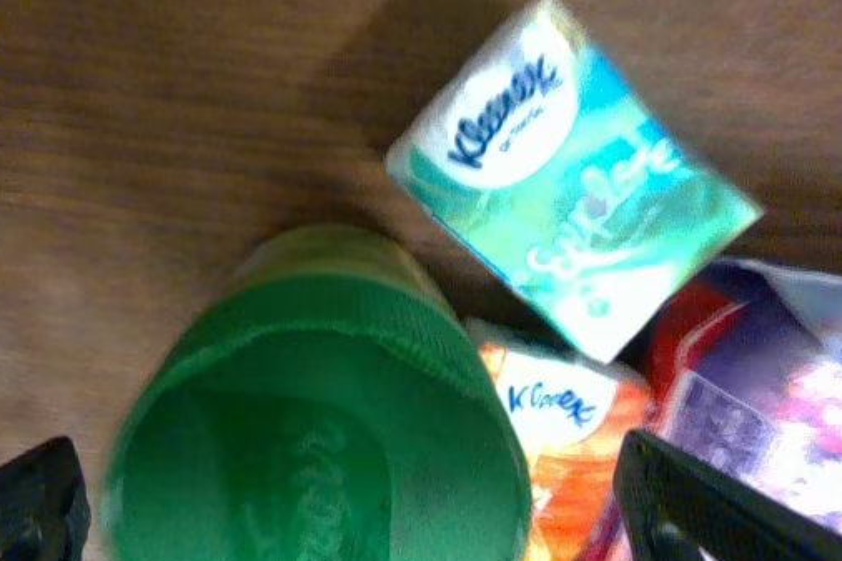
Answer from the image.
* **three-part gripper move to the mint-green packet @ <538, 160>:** right by 1.7 inches / up by 1.6 inches / forward by 2.0 inches
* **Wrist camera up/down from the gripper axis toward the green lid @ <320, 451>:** up
